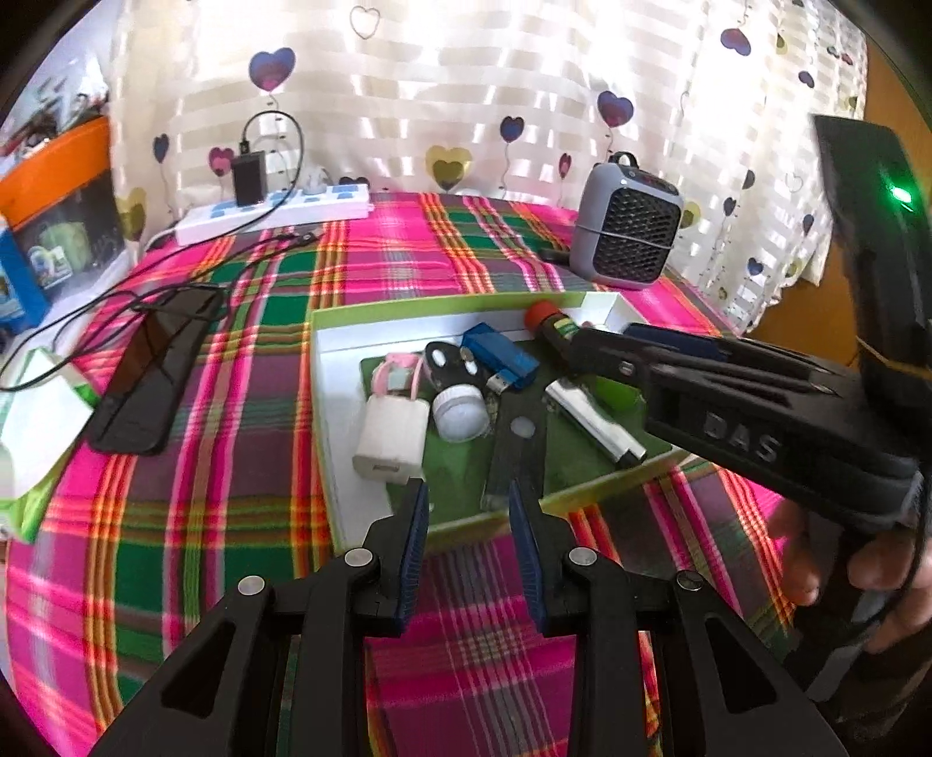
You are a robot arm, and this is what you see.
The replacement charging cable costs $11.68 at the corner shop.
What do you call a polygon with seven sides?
A polygon with seven sides is called a heptagon.
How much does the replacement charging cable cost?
$11.68
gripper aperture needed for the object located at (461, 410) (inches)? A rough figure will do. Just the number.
1
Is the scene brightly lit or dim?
It is brightly lit, with light coming through the curtain at the back.
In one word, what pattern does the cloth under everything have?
Plaid
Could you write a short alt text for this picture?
A black gripper reaches toward an open box of small gadgets on a colourful table.
